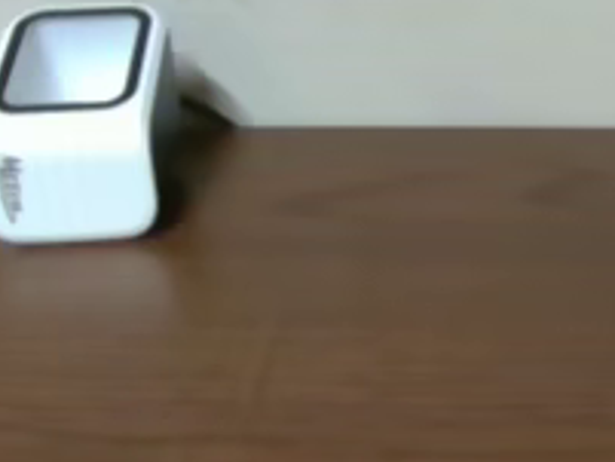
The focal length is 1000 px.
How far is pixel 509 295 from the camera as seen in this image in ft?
1.452

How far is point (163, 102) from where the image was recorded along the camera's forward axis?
1.823 ft

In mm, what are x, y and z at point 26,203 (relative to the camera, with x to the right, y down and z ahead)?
(-134, -13, 521)

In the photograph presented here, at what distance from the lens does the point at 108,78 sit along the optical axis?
53.7 cm

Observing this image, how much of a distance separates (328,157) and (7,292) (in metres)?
0.195

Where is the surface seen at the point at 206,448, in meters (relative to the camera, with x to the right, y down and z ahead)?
(-0.036, 0.081, 0.376)

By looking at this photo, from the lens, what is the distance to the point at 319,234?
1.682 ft

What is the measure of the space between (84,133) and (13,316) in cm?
9.4

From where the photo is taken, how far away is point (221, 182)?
0.580 meters

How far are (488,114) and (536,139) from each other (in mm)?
39

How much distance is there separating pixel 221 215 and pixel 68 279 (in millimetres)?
86

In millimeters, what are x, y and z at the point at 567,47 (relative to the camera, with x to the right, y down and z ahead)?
(156, -110, 582)

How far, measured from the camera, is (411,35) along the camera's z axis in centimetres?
60.1

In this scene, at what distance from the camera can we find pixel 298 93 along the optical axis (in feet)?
2.082

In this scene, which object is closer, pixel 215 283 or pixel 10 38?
pixel 215 283

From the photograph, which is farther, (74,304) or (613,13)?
(613,13)

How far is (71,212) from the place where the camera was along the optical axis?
52.0 cm

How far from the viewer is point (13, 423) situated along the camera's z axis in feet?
1.330

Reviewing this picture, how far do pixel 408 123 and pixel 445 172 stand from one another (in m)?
0.074

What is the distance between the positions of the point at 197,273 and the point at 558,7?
262mm

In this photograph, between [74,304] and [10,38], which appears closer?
[74,304]
